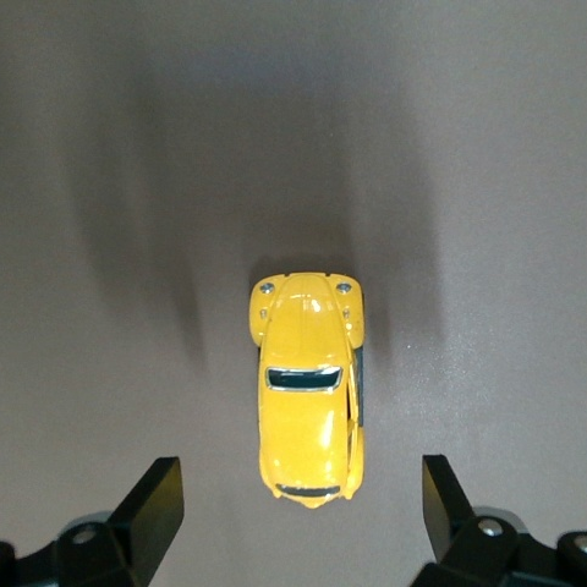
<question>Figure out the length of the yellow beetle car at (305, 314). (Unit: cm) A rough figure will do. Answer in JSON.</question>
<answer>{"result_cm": 9}</answer>
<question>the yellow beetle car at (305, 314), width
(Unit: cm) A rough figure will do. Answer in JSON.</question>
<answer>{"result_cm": 4}</answer>
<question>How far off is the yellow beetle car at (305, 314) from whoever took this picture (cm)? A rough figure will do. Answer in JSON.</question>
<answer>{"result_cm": 17}</answer>
